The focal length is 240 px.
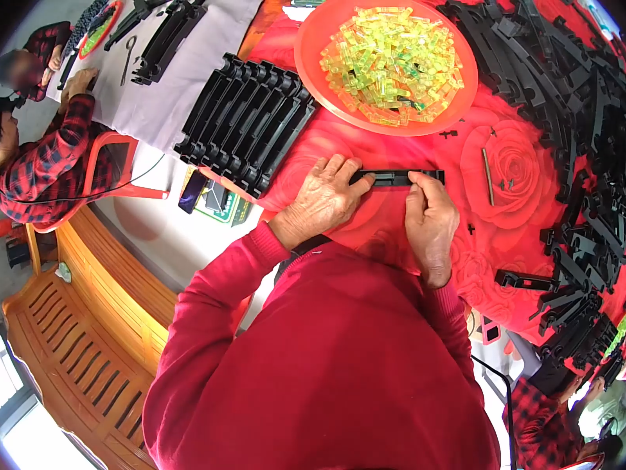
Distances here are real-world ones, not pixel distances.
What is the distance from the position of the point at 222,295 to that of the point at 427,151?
0.358 meters

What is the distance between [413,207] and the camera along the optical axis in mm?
276

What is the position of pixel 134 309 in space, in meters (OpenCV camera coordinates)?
(-0.801, 0.322, 0.817)

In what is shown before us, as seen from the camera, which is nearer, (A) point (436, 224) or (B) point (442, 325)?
(A) point (436, 224)

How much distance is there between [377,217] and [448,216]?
0.419ft

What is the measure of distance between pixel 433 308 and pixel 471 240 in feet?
0.502

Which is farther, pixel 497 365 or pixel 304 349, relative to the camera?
pixel 497 365

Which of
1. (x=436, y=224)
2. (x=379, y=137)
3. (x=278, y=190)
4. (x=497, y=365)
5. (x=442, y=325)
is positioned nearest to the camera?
(x=436, y=224)

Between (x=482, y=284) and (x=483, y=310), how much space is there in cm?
5.9

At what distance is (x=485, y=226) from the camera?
342 mm

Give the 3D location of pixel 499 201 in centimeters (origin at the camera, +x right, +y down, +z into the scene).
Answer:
(32.5, -6.2, 32.4)

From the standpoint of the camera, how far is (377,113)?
11.56 inches

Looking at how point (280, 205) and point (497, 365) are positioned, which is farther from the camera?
point (497, 365)

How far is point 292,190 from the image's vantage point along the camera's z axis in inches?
14.56

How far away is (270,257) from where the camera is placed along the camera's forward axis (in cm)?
31.4

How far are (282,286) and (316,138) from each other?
9.65 inches

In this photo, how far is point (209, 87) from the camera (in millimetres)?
323

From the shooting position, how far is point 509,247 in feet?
1.120

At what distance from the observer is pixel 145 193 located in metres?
1.053

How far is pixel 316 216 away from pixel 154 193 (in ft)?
3.684

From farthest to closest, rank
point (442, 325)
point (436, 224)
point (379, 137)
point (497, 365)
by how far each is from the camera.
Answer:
point (497, 365) → point (379, 137) → point (442, 325) → point (436, 224)

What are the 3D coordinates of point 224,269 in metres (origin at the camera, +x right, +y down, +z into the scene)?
(-0.118, 0.045, 0.301)

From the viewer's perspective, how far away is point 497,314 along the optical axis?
373 millimetres
